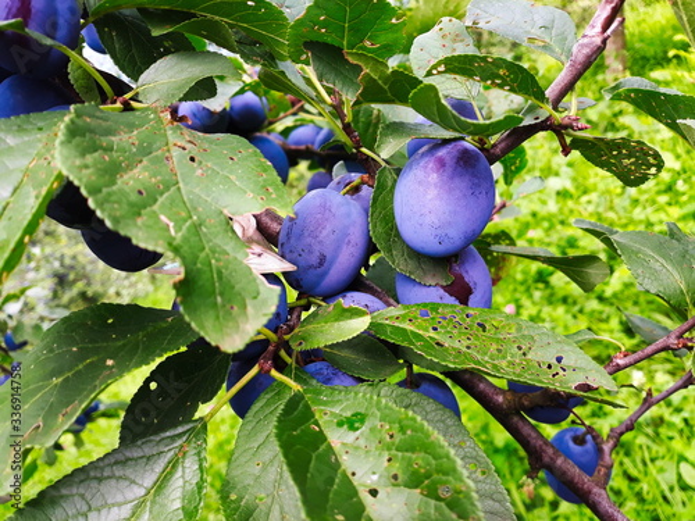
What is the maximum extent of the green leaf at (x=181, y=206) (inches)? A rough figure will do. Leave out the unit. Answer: 3
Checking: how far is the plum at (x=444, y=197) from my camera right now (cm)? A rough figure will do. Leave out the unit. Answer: 29
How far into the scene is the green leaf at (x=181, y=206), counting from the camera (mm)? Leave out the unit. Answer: 215
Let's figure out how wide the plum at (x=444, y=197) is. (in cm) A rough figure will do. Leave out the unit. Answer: 4
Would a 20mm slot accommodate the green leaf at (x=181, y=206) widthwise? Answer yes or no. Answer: no
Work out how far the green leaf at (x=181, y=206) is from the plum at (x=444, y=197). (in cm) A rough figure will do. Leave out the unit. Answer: 11
